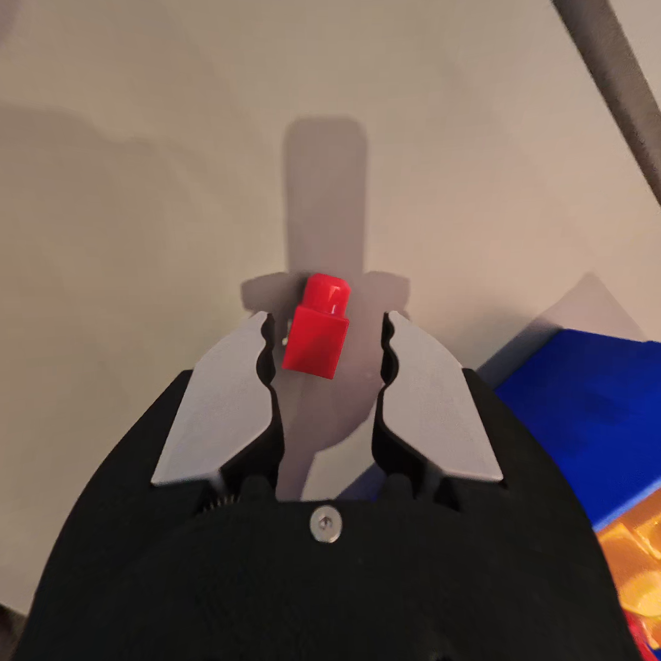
In this picture, how far from the camera is the spot at pixel (595, 371), in cm?
Answer: About 15.4 cm.
What distance separates the spot at pixel (269, 280) from the camera, in cm?
Answer: About 17.9 cm.
So how far away from us is the spot at pixel (347, 392) in this picture, in cm?
Answer: About 20.4 cm.
Taking 9 cm as the threshold, is the spot at pixel (562, 219) beyond it from the camera? True or false?
Answer: True.
Compute the depth of the spot at pixel (540, 425) in camera coordinates. [cm]
Answer: About 15.7 cm.
Tell me the distance between the camera and the spot at pixel (171, 283). [cm]
Answer: About 17.6 cm.
